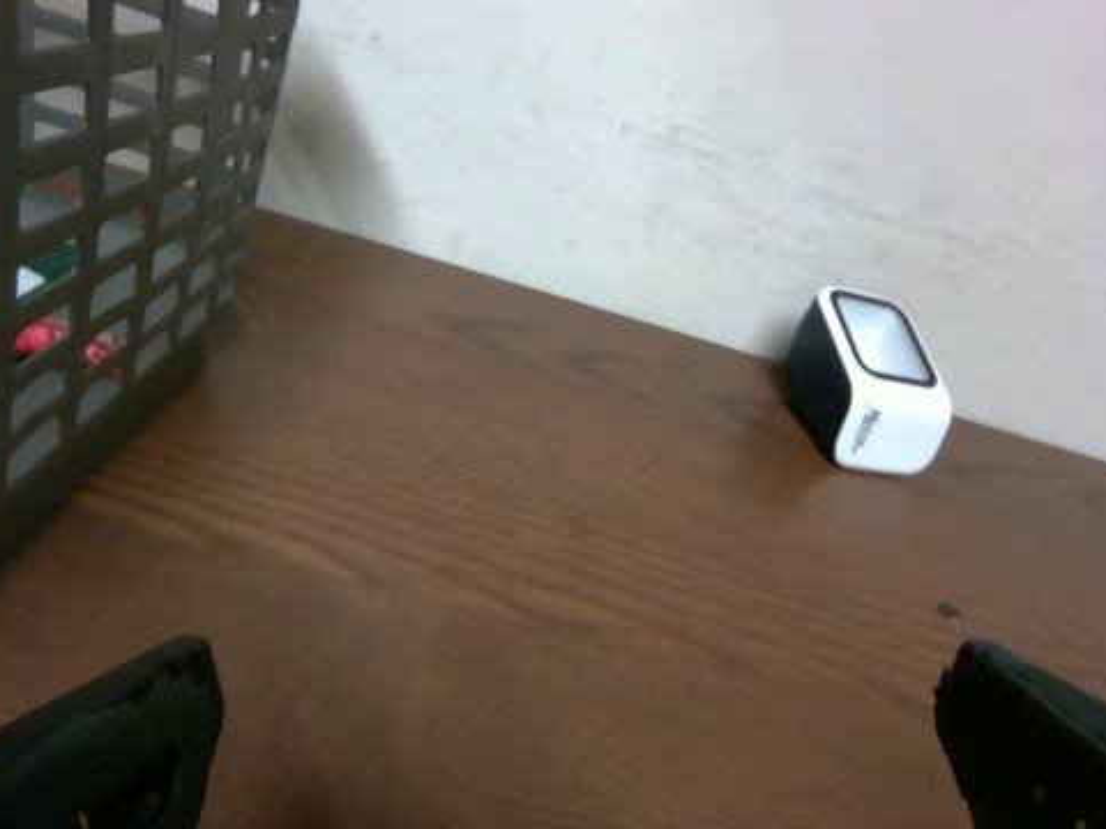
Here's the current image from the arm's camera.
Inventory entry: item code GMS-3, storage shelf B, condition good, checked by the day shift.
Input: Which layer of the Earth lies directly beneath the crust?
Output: The mantle
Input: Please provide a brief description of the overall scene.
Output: The photo shows a brown surface with visible wood grain set against a scuffed, pale wall. A dark lattice-sided container stands at the left, and a small white and black device rests near the wall at the right. Two dark gripper fingers are visible at the lower corners.
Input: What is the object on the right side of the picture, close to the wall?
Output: It is a small white and black box-shaped device with a square window, resembling a desktop scanner.
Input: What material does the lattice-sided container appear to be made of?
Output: It appears to be made of plastic.
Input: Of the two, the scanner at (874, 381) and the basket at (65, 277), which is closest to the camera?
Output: basket
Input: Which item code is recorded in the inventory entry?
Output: The recorded item code is GMS-3.
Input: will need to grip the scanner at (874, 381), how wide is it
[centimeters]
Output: 10.3
